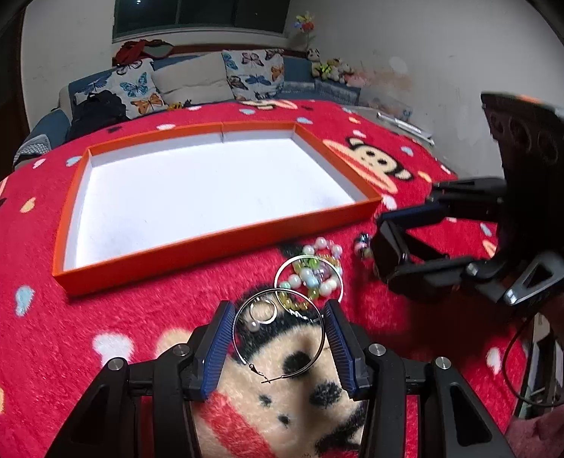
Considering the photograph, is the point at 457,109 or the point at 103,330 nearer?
the point at 103,330

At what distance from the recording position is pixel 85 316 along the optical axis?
113 mm

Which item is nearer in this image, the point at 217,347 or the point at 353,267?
the point at 217,347

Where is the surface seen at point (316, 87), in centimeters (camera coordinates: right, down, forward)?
(35.6, -146.1, 206.0)

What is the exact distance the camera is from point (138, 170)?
0.23 meters

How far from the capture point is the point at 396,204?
284 mm

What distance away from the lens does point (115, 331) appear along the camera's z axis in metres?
0.11

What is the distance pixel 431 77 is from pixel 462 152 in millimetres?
688

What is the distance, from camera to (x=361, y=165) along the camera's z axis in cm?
34.2

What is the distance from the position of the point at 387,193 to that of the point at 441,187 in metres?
0.14

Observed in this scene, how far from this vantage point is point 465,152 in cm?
138.1

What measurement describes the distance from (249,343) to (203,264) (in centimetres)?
6.8

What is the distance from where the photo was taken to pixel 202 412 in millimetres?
94

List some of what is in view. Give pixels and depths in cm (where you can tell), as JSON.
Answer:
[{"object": "large silver hoop earring", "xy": [279, 335]}, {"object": "red fleece blanket", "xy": [71, 341]}, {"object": "orange tray", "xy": [211, 246], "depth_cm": 15.6}, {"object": "small pearl hoop", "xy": [263, 314]}]

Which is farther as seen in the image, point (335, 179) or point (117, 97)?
point (117, 97)

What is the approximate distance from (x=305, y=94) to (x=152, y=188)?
7.080ft

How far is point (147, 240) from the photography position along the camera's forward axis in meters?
0.17

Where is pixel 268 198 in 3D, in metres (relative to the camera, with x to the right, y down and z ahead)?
(-0.014, -0.031, 0.233)
